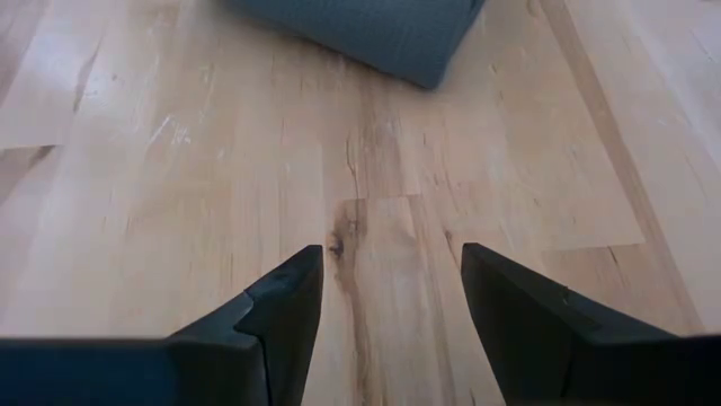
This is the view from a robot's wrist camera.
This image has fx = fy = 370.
does the camera sit more than 10 cm from the spot at pixel (279,105)
Write 1 for yes and 0 for no.

1

Relative to the camera, is the spot at pixel (592,310) nearer than the spot at pixel (212,283)? Write 1 for yes and 0 for no.

1

Not the pixel distance, the real one: how far is the spot at pixel (649,104) from the spot at pixel (212,283) in cm?

21.8 cm

